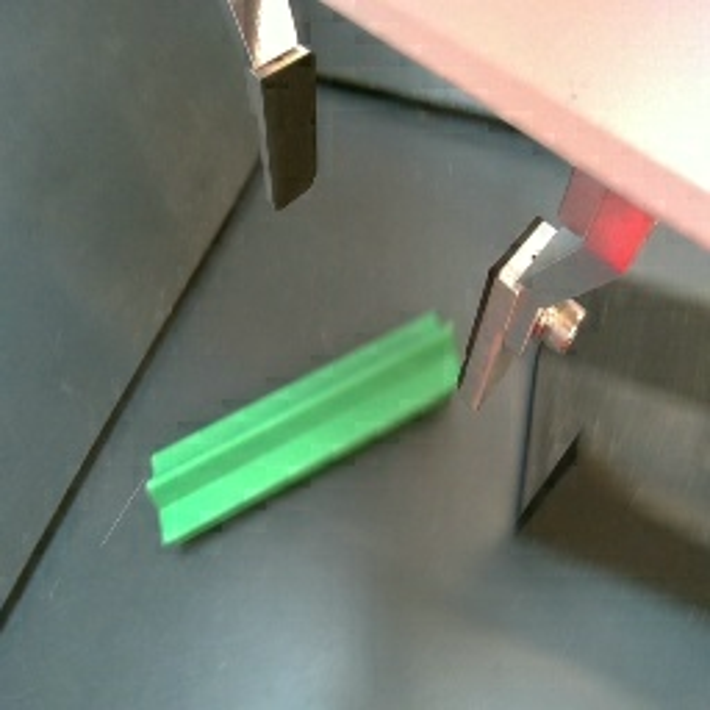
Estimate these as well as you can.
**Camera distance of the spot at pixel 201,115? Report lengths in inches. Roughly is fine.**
11 in

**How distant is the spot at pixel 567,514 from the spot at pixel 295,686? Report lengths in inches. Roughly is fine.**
5 in

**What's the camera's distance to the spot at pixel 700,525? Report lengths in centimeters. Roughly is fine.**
15 cm

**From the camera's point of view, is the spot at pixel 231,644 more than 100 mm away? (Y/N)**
Y

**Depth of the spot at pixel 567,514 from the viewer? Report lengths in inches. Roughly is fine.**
7 in

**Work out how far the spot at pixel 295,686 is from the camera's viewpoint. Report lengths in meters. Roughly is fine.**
0.18 m

